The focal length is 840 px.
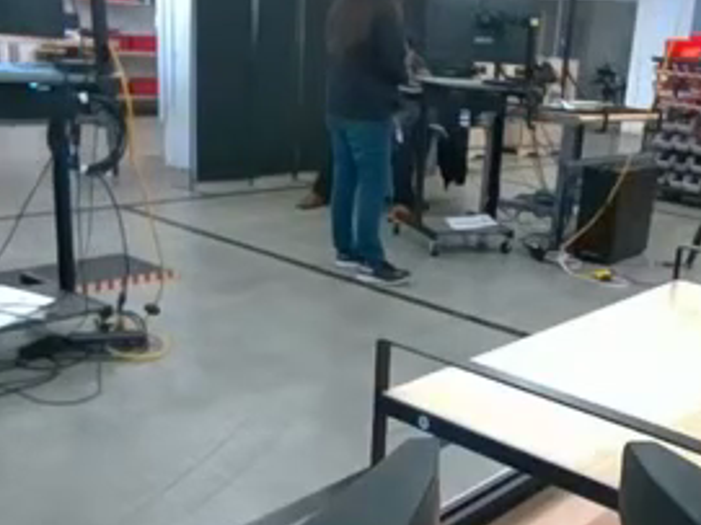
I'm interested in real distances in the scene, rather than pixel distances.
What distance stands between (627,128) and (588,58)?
0.59 metres

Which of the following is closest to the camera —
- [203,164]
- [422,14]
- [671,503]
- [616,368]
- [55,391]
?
[671,503]

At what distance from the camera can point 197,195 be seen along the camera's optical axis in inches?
207.57

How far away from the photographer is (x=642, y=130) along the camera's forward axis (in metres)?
4.80

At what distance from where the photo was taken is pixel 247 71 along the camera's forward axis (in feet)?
16.85

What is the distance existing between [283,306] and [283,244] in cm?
96.1

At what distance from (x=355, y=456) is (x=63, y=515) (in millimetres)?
727

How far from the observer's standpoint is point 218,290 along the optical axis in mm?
3593

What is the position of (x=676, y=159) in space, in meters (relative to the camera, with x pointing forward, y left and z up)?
(4.798, -1.924, 0.614)

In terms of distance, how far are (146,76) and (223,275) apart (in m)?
2.16

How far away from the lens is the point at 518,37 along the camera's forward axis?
4380 mm

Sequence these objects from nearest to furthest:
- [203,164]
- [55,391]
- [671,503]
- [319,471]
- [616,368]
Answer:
[671,503]
[616,368]
[319,471]
[55,391]
[203,164]

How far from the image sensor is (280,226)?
468.4 centimetres

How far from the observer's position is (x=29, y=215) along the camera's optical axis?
423.8cm

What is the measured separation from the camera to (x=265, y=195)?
529.2 cm

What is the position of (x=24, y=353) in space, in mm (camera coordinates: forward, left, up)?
(2935, 1076, -309)

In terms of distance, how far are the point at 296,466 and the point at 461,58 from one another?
2562 millimetres

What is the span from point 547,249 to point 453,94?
0.90 m

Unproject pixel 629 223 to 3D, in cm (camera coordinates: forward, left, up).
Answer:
(411.8, -141.3, 19.8)

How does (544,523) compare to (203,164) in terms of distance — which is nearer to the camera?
(544,523)

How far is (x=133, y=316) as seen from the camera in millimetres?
3184

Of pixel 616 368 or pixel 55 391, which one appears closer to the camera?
pixel 616 368

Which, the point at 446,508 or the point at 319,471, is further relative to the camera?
the point at 319,471
